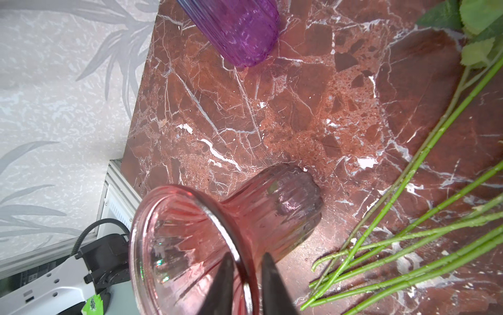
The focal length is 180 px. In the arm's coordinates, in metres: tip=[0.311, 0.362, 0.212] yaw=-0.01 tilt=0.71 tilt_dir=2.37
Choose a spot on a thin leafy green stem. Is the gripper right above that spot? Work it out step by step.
Thin leafy green stem: at (385, 210)
Where the gripper would land: (309, 198)
Offset right in the image ≈ 0.084 m
Offset up in the image ≈ -0.008 m
Image right, in the arm's axes = (cos(yaw), sin(yaw)) = (cos(-0.01), sin(-0.01)) = (1.000, -0.010)
Image up, in the arm's axes = (-sin(yaw), cos(yaw)) = (0.010, 1.000)
Move = offset right × image right + offset up × image up = 0.084 × (1.000, -0.010) + (-0.008) × (0.010, 1.000) = (0.084, -0.009) m
Target = tip + move = (0.311, 0.362) + (0.084, -0.009) = (0.395, 0.353) m
Length of the move = √(0.084² + (-0.009)²) = 0.084 m
Lined up (within 0.02 m)? 0.084 ≥ 0.02, so no
